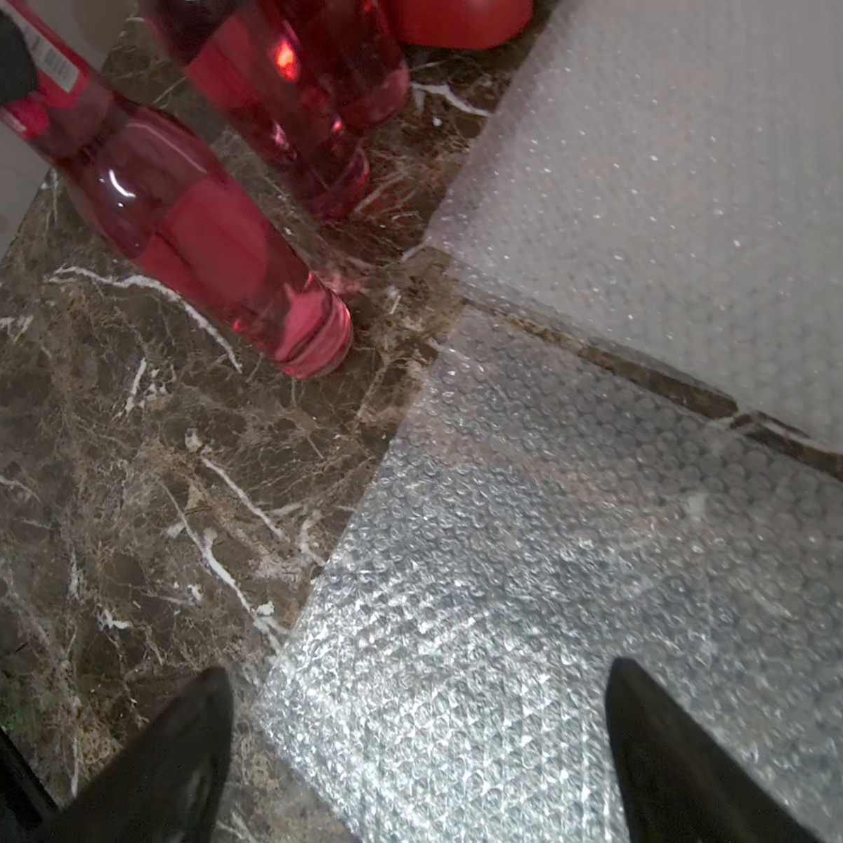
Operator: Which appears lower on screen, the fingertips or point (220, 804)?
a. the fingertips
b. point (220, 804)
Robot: b.
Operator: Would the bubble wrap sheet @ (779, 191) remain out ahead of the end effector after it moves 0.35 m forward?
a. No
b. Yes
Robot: a.
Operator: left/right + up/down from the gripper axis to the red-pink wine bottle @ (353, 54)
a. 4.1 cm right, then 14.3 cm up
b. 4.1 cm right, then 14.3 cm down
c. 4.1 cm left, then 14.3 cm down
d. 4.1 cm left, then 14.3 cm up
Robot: d.
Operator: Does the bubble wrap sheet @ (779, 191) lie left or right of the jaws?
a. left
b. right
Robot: b.
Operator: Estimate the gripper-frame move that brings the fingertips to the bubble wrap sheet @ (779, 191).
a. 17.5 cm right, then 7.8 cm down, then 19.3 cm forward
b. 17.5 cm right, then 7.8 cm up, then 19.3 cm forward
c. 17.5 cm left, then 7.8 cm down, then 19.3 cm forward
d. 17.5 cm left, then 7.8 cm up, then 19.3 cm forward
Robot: b.
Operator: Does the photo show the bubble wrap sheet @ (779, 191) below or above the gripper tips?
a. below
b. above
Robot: b.
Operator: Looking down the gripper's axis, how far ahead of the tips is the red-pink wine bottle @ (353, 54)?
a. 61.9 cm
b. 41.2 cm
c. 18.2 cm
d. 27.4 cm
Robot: d.
